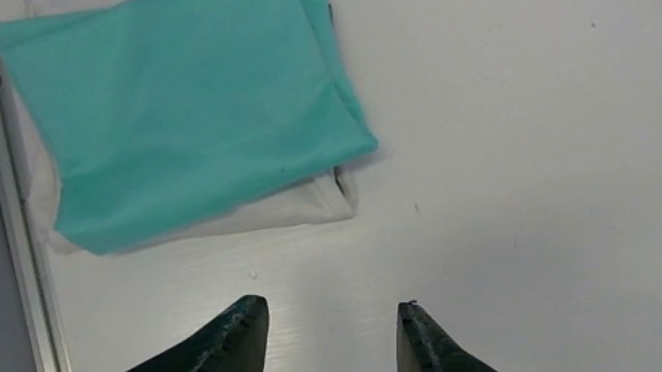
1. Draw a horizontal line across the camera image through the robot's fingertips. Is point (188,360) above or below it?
below
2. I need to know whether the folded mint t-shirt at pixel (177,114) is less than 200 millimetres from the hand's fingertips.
nope
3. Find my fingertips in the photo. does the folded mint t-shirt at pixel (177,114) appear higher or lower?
higher
